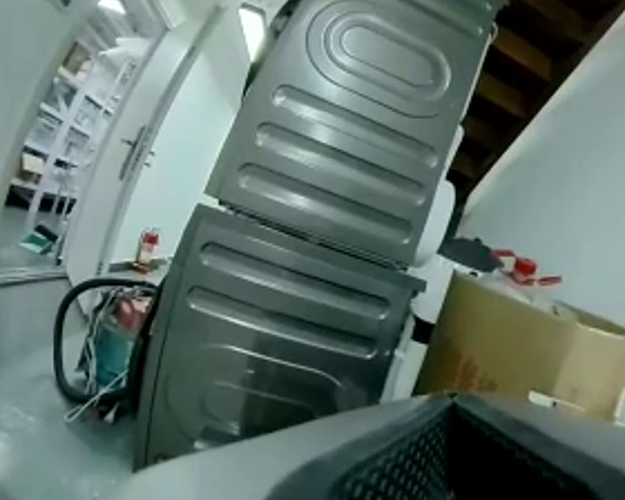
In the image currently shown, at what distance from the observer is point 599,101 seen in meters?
1.209

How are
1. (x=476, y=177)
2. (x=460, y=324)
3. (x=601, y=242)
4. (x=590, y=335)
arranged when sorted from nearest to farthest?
(x=590, y=335) → (x=460, y=324) → (x=601, y=242) → (x=476, y=177)

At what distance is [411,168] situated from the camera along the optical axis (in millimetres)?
746

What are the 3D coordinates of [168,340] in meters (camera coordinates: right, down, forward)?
(-0.320, 0.193, 0.765)

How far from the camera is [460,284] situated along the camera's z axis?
3.154 ft

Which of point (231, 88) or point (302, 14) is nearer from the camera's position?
point (302, 14)

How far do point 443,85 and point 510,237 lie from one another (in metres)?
1.405

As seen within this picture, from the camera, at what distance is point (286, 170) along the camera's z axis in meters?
0.746

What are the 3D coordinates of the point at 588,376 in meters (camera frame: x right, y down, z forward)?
(0.505, 0.263, 0.480)

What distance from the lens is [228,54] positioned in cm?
308.2

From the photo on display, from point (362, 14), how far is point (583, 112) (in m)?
1.462

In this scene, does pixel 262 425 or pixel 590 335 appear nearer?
pixel 590 335

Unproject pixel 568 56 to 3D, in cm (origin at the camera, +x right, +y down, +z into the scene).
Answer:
(130.3, -109.2, 129.8)

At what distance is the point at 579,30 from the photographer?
3.784 ft

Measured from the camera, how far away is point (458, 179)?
2.281 metres

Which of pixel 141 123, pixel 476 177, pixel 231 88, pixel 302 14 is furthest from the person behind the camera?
pixel 231 88

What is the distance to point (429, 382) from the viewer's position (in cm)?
96.8

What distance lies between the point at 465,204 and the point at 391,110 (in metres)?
2.198

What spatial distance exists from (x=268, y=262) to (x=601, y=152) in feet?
5.021

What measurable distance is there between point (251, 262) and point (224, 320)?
0.137 metres

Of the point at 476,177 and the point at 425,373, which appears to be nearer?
the point at 425,373

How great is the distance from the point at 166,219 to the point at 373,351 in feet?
11.372

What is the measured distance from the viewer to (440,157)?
29.42 inches
